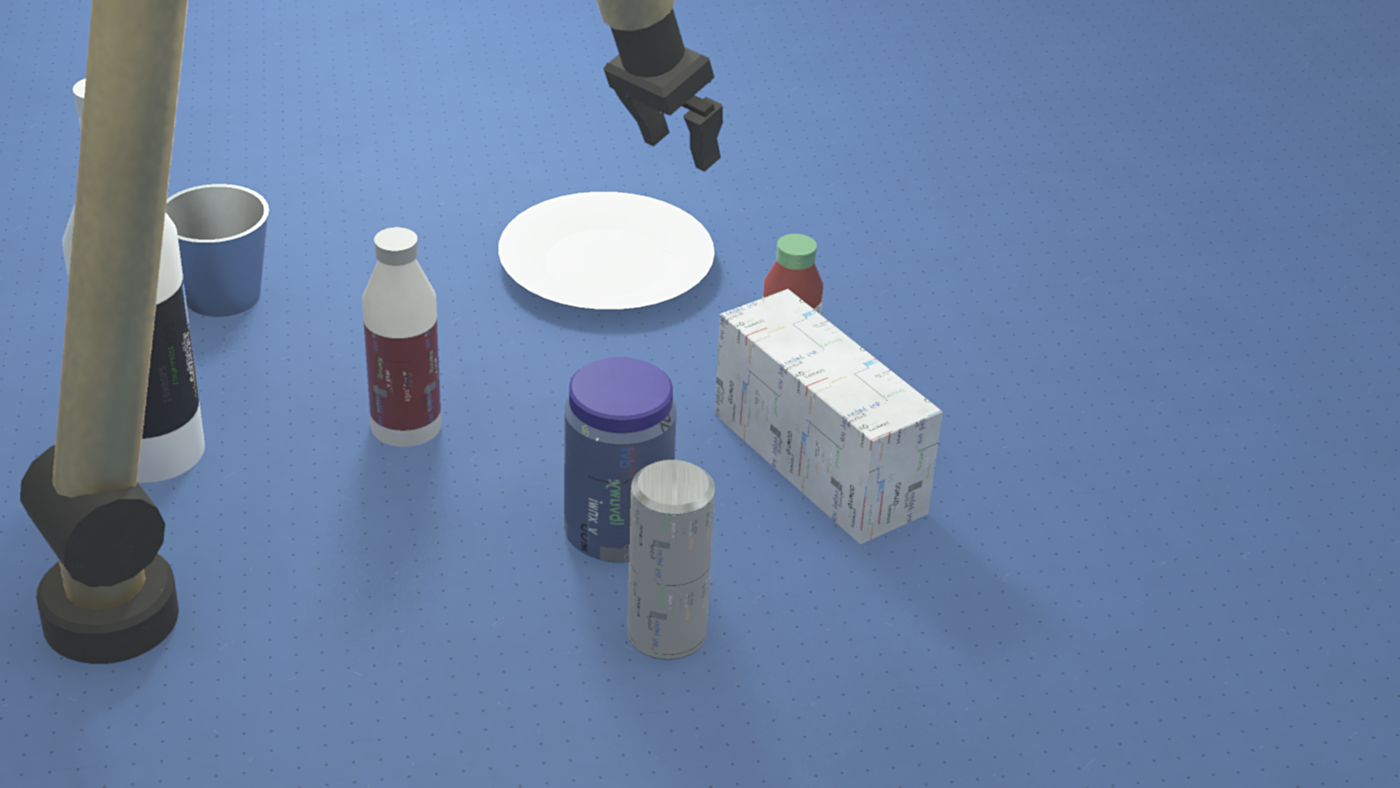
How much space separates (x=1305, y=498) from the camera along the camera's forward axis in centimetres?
151.8

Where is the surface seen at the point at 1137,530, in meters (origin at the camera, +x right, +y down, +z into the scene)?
(0.318, 0.099, 1.480)

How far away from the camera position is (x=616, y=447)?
1.36 metres

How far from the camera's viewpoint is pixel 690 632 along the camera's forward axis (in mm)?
1339

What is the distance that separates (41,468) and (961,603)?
617 millimetres

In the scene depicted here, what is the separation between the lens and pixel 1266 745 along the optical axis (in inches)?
51.69

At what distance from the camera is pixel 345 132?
1892 millimetres

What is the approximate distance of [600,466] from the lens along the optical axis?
1371 millimetres

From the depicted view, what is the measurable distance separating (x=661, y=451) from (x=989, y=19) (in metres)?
0.93

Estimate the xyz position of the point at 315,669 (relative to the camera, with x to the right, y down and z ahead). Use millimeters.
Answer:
(-251, 180, 1332)

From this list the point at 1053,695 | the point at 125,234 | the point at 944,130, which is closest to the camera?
the point at 125,234

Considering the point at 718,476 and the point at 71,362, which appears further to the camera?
the point at 718,476

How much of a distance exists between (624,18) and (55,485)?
0.47 meters

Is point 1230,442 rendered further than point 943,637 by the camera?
Yes

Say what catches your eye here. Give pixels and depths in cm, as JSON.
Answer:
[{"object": "jar", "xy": [612, 448], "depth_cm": 136.0}, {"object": "box", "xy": [826, 415], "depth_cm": 143.6}]

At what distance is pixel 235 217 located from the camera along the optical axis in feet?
5.47

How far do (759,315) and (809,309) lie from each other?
39 mm

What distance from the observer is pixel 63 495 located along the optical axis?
4.171ft
